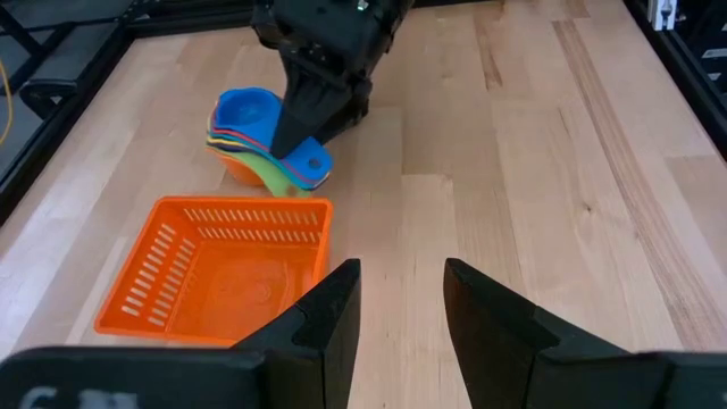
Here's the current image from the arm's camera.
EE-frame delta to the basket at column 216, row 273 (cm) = 14.3 to the left, then 10.8 down, then 18.7 forward
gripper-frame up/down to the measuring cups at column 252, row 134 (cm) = 0.8 up
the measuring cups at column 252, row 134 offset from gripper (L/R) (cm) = 10.8 to the left
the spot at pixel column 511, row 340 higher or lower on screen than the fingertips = lower
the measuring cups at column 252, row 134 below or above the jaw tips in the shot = above
